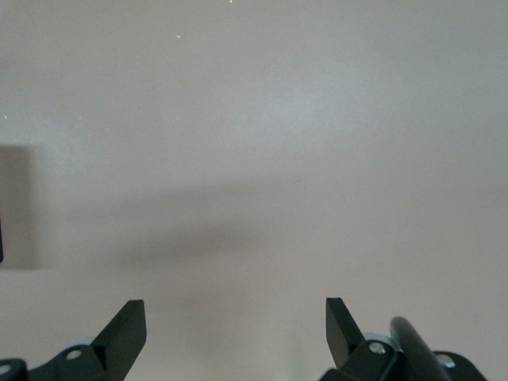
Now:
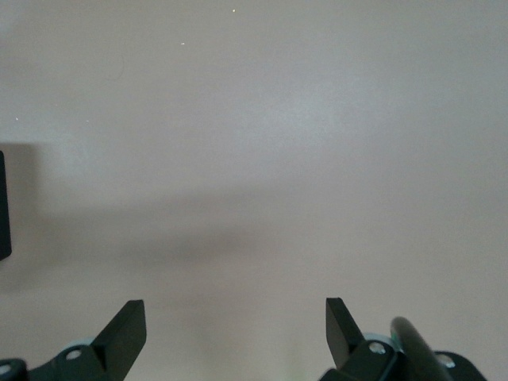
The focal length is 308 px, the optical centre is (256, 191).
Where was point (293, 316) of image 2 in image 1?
[296, 314]
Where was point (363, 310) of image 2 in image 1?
[367, 306]
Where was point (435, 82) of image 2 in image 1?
[438, 73]
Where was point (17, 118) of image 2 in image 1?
[5, 116]
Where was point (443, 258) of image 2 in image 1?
[446, 252]
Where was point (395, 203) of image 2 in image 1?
[398, 198]
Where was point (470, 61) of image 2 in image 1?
[474, 51]
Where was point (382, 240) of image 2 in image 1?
[385, 235]
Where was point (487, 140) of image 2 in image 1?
[491, 132]
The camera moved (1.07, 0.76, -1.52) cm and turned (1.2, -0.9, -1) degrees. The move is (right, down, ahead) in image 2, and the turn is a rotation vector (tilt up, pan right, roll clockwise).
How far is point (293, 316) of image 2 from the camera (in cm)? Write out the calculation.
In image 1: (296, 314)
Lens distortion: small
With the camera's turn undone = (296, 314) rotated by (-1.2, 0.9, 1) degrees = (299, 323)
Disparity in y = 323 − 316 = 7 px, too small to triangulate
Estimated depth ≈ 65.8 cm
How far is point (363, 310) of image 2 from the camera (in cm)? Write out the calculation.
In image 1: (367, 306)
Lens distortion: small
With the camera's turn undone = (367, 306) rotated by (-1.2, 0.9, 1) degrees = (371, 316)
Disparity in x = 371 − 363 = 8 px, too small to triangulate
Estimated depth ≈ 65.4 cm
